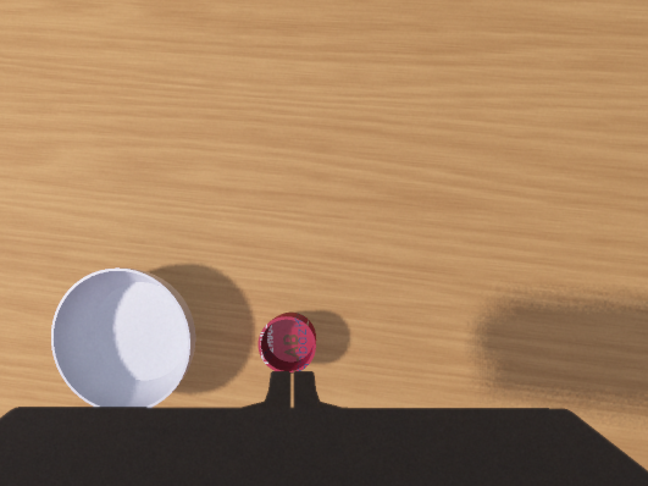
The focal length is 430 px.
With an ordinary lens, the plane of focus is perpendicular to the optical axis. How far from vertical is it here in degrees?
88°.
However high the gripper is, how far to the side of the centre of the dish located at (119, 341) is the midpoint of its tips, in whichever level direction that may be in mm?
98 mm.
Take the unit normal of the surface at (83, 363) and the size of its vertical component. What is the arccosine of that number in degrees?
69°.
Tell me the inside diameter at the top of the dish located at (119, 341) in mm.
73 mm.
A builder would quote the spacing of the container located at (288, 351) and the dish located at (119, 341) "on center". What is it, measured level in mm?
86 mm.
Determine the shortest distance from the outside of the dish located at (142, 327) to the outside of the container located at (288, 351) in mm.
34 mm.
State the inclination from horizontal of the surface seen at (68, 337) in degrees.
76°.
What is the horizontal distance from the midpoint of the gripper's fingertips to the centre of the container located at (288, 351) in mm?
12 mm.
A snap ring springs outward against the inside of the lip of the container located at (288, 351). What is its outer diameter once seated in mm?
27 mm.
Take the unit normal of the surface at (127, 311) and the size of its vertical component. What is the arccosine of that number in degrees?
0°.
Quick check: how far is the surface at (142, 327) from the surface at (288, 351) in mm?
86 mm.
